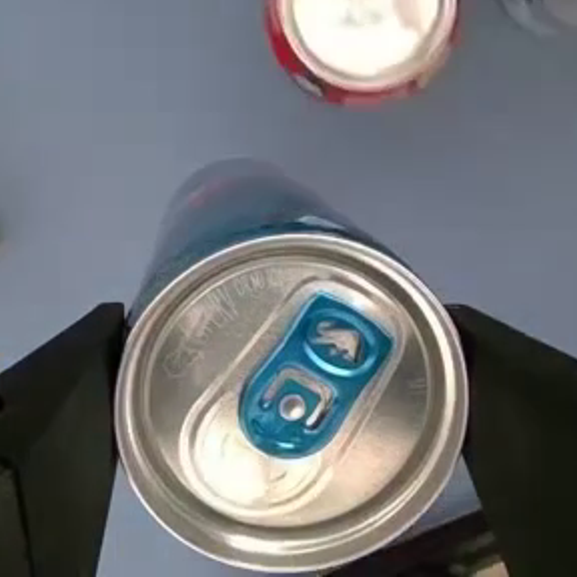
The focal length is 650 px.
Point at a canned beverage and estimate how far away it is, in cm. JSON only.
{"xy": [289, 399], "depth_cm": 9.4}
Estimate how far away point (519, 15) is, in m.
0.297
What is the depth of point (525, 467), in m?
0.081
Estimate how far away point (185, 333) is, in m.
0.093
